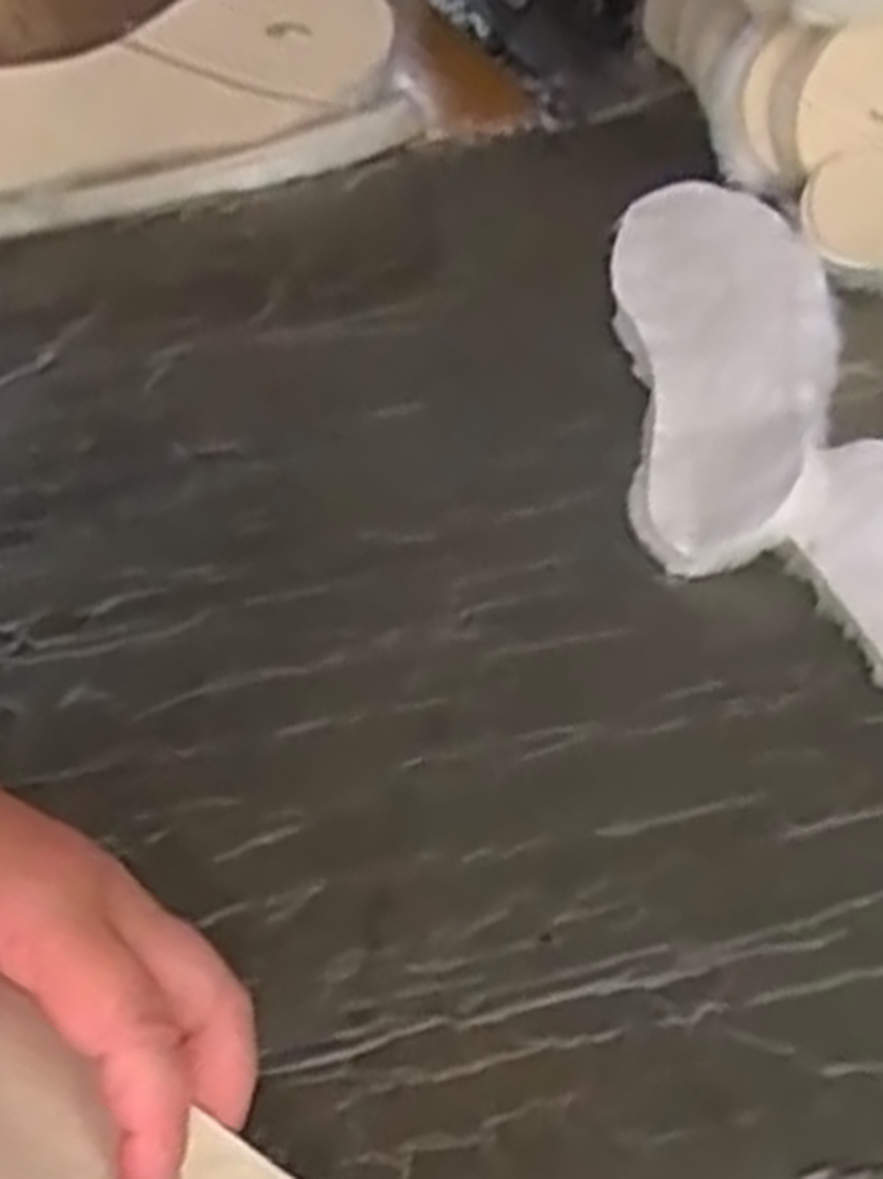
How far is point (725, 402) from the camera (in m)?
0.612
